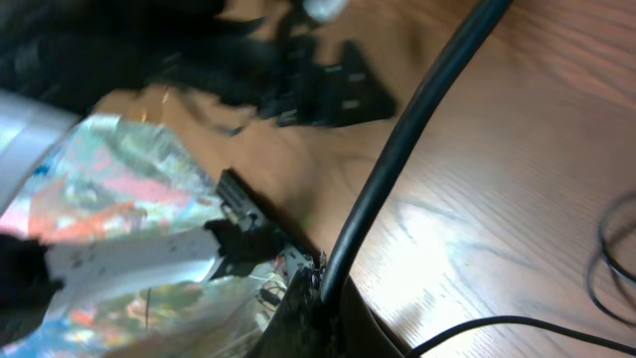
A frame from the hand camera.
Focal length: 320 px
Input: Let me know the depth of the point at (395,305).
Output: 46.7 centimetres
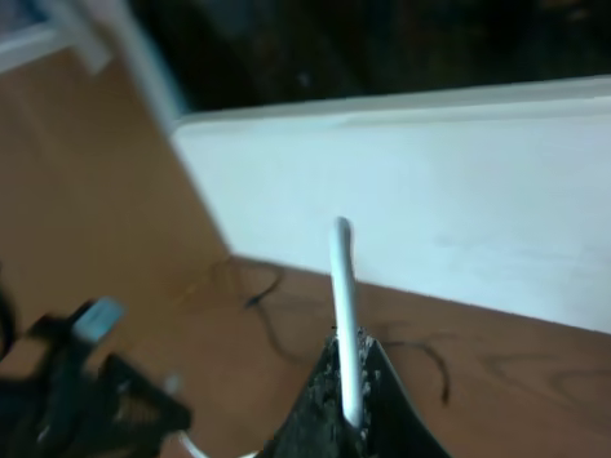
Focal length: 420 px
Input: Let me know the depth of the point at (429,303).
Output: 76.9 centimetres
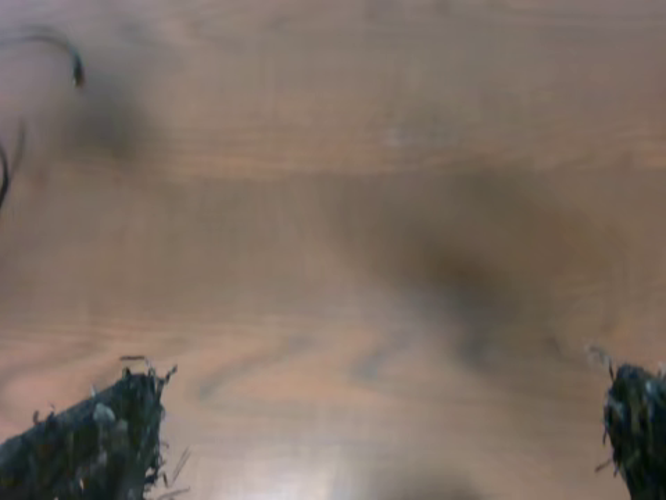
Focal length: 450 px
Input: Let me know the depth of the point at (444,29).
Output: 56.8 centimetres
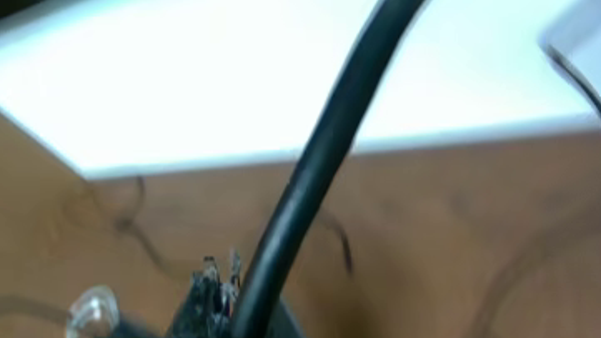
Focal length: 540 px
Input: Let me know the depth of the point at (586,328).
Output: 58.7 centimetres
